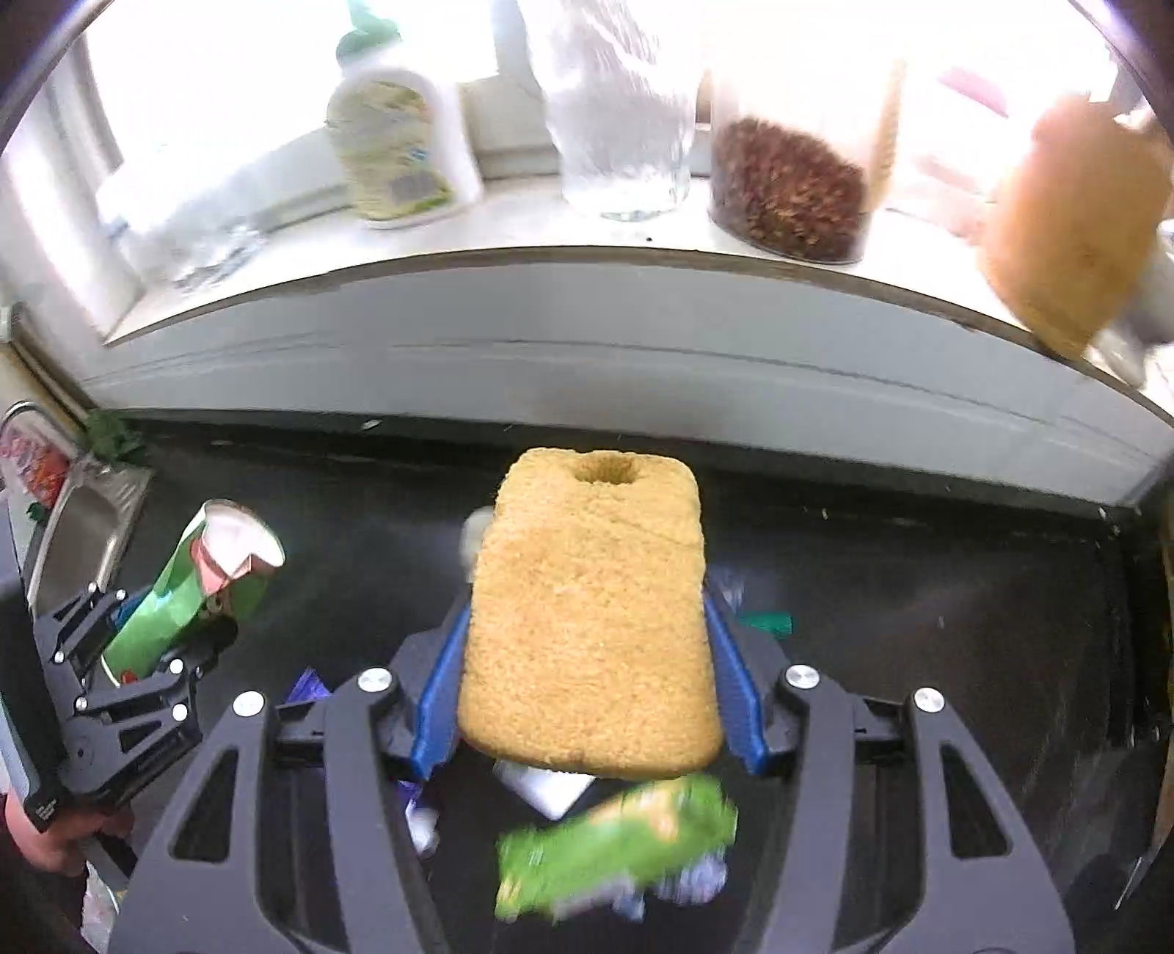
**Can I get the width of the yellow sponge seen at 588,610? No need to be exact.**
The width across the yellow sponge seen at 588,610 works out to 6cm.

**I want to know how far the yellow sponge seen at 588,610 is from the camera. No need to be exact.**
The yellow sponge seen at 588,610 is at a depth of 10cm.

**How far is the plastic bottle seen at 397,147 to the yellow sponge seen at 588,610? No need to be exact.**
The segment joining the plastic bottle seen at 397,147 and the yellow sponge seen at 588,610 has a length of 22cm.

